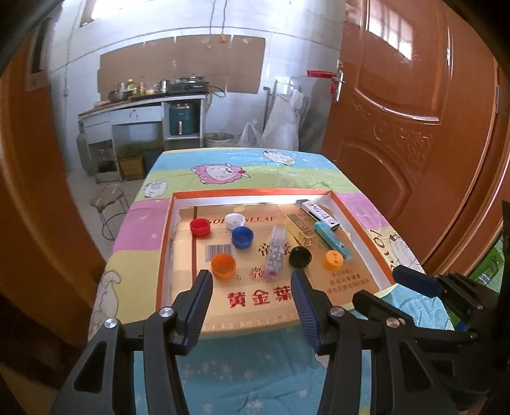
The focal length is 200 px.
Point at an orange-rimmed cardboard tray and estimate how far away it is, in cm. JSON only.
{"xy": [166, 243], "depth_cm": 23.4}
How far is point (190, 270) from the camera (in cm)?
22.9
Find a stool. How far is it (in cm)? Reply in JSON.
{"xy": [108, 198], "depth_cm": 92.2}
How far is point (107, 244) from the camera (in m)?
1.005
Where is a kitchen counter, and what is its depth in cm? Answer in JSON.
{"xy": [143, 109], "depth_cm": 116.9}
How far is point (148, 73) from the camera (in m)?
1.305
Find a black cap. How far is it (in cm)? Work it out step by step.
Pixel: (300, 257)
Edges: (289, 252), (310, 263)
Size in pixels = √((310 - 289)² + (263 - 252)²) = 24 px
Actual size ≈ 3.1 cm
Distance from the camera = focal length × actual size / size in pixels = 200 × 3.1 / 24 = 25.8 cm
